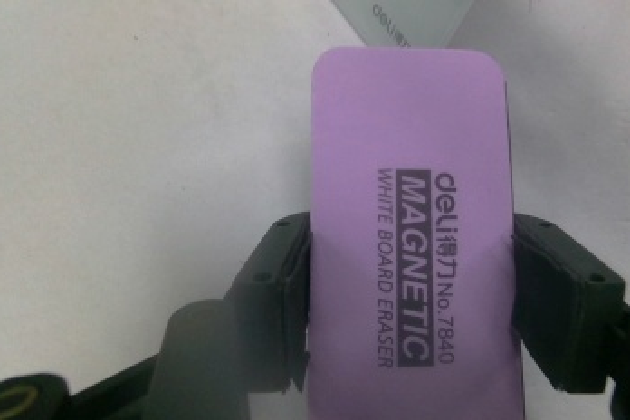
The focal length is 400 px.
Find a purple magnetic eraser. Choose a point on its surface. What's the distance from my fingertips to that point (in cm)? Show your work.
Where the fingertips would meet: at (405, 239), depth ≈ 11.2 cm
Purple magnetic eraser: at (415, 362), depth ≈ 8.1 cm
Ahead = object depth - fingertip depth = 8.1 - 11.2 = -3.1 cm
Right of the fingertips ≈ 0.0 cm
Down from the fingertips ≈ 2.4 cm
Straight-line distance = √(ahead² + right² + down²) = √((-3.1)² + 0.0² + 2.4²) = 3.9 cm
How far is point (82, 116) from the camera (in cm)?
14.1
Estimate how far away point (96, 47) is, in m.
0.149
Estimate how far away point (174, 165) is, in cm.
13.8
